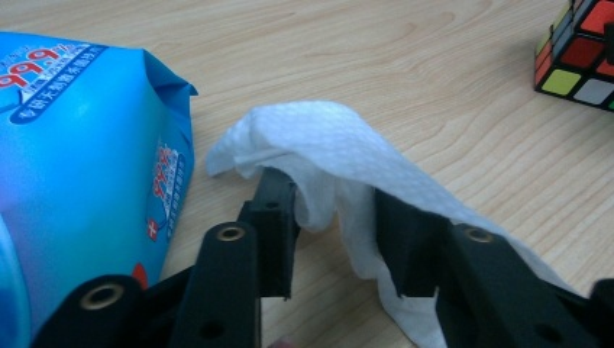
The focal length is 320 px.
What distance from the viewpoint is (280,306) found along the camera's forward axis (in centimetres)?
11.3

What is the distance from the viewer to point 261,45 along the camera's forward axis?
0.219 meters

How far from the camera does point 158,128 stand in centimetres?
11.4

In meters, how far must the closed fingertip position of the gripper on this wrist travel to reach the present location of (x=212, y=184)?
0.062

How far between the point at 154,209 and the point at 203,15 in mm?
195

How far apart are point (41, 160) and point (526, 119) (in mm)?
219

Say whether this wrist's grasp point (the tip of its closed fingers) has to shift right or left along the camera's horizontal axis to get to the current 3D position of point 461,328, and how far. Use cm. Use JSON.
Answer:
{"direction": "right", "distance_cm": 2.3}

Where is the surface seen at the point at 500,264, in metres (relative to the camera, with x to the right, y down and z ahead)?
(0.037, 0.017, 0.060)

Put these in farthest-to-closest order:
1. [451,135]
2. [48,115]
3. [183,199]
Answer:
[451,135], [183,199], [48,115]

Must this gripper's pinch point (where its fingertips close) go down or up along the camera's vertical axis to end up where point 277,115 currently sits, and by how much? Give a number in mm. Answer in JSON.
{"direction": "up", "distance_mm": 27}

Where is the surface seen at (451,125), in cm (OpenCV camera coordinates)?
(8.0, -2.7, 17.5)

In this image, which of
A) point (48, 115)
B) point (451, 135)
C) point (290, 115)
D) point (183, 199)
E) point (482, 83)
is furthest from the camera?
point (482, 83)

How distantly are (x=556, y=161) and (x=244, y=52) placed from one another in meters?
0.195

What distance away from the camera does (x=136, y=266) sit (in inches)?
3.65

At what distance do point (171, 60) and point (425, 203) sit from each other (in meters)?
0.192

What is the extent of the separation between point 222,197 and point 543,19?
0.966 ft

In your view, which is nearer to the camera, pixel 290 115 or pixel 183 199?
pixel 290 115

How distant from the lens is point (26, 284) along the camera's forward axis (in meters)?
0.065

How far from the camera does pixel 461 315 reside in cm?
6.6

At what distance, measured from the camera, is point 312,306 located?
0.373ft

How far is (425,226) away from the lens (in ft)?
0.245

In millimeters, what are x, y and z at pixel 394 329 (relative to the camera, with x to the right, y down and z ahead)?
(28, 50, 101)

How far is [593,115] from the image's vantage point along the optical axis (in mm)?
185

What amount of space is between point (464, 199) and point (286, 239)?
10.3 cm

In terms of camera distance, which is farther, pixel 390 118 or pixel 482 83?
pixel 482 83

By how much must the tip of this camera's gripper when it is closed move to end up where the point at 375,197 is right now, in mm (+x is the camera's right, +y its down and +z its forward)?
(11, -1, -20)

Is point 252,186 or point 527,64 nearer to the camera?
point 252,186
